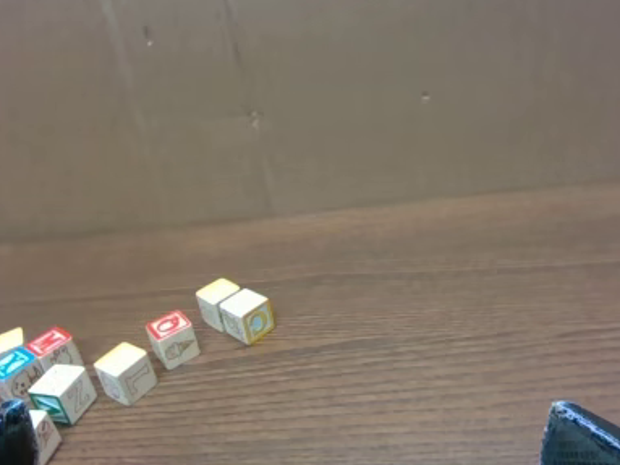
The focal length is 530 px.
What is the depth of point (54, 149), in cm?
67.8
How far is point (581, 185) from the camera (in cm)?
56.6
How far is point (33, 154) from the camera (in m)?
0.687
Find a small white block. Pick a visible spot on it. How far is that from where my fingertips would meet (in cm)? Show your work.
Where the fingertips would meet: pixel (284, 430), depth ≈ 9.5 cm
Small white block: pixel (172, 337), depth ≈ 40.9 cm
Ahead = object depth − fingertip depth = 40.9 − 9.5 = 31.4 cm
Right of the fingertips ≈ -8.7 cm
Down from the fingertips ≈ 4.3 cm
Total distance = √(ahead² + right² + down²) = √(31.4² + (-8.7)² + 4.3²) = 32.9 cm
